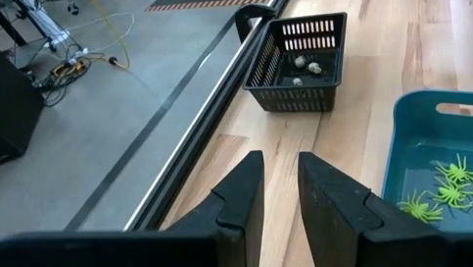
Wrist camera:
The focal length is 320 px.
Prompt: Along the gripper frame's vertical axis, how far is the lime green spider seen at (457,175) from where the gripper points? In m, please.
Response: 0.09 m down.

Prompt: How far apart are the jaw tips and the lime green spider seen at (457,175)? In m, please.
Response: Approx. 0.24 m.

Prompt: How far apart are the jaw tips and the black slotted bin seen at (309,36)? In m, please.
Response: Approx. 0.38 m.

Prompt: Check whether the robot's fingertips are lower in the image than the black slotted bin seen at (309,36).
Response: Yes.

